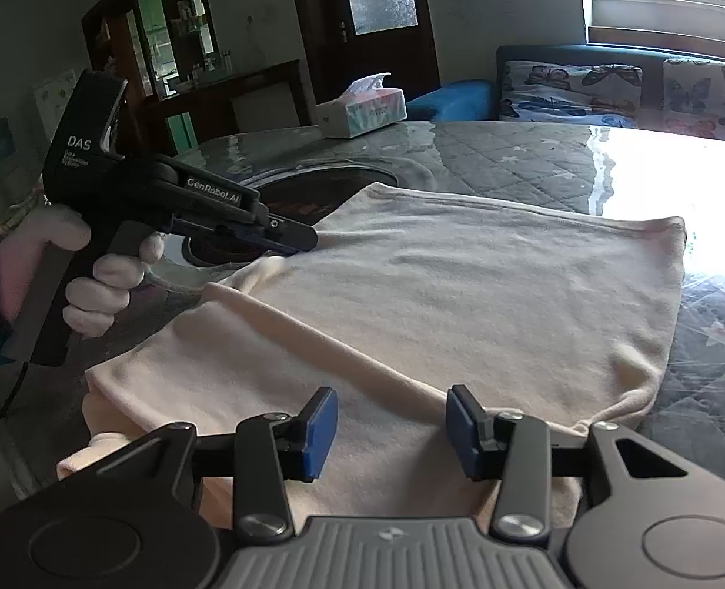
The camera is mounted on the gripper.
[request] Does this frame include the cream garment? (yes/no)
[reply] yes
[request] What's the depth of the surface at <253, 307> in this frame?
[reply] around 24.0 cm
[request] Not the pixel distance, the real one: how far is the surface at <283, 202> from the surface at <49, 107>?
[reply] around 439.3 cm
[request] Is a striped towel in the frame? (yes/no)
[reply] no
